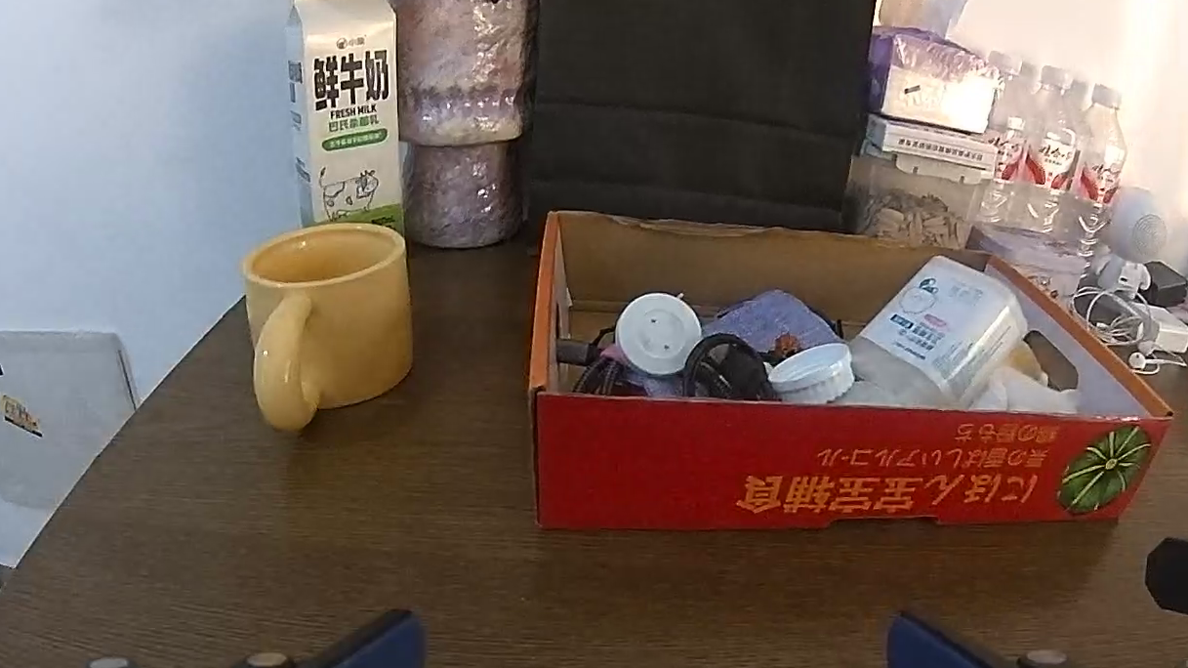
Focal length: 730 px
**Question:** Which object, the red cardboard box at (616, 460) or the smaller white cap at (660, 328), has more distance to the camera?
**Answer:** The smaller white cap.

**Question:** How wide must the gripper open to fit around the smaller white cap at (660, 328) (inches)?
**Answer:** 1.5 in.

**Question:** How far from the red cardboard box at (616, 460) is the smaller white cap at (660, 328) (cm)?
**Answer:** 8.1 cm.

